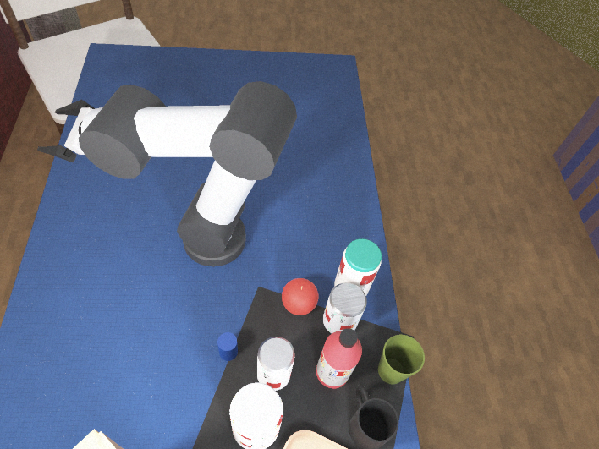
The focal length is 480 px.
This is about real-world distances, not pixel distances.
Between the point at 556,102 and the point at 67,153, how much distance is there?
2.394 meters

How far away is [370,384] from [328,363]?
0.508 feet

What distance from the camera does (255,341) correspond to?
3.216 feet

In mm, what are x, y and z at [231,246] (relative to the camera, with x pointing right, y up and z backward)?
(-151, -49, -1062)

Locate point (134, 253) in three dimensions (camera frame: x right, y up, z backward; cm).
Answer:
(-37.0, -6.5, -107.2)

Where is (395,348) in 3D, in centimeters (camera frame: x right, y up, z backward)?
(19.1, -24.7, -94.8)

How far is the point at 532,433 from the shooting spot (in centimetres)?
151.9

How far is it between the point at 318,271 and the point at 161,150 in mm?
464

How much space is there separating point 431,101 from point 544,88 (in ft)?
2.127

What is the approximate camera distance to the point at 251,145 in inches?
28.38

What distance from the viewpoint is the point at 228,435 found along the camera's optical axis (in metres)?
0.875

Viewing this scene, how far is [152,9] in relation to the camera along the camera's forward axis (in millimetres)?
2607

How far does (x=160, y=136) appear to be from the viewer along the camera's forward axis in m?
0.768

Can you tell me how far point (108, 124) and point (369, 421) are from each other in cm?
70.1

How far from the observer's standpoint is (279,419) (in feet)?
2.558

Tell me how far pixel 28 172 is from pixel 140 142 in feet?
4.672

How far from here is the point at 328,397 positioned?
3.046 feet

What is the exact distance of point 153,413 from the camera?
886 millimetres
